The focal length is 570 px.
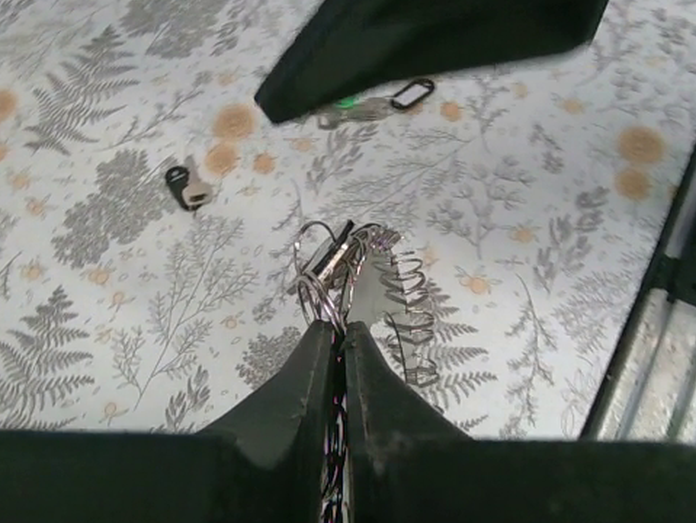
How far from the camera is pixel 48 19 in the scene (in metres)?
0.581

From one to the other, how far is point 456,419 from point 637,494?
38.4 cm

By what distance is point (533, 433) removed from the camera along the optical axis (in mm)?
392

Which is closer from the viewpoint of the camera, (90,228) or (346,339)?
(346,339)

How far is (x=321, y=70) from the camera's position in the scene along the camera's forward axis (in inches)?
4.97

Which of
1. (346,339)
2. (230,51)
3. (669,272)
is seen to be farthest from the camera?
(230,51)

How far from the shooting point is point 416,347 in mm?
421

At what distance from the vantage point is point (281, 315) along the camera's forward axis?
17.20 inches

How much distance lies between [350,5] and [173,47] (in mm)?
502

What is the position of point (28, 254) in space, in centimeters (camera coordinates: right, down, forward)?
(-26.9, -0.6, 47.0)

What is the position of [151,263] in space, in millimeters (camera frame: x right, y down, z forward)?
(-160, 2, 460)

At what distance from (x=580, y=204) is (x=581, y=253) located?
45mm

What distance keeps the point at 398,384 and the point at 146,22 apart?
1.908ft

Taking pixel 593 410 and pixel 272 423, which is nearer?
pixel 272 423

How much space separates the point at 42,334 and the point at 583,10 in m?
0.445

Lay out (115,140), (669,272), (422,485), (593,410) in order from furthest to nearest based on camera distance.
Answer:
1. (115,140)
2. (669,272)
3. (593,410)
4. (422,485)

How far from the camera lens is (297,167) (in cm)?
49.0

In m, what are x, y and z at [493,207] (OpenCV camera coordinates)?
(0.119, -0.045, 0.465)

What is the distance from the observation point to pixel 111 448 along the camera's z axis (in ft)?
0.113

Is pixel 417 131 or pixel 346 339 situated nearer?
pixel 346 339

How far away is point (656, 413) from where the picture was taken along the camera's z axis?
0.393 m

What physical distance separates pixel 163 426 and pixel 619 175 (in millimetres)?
413

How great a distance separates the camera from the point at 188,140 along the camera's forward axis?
0.508m
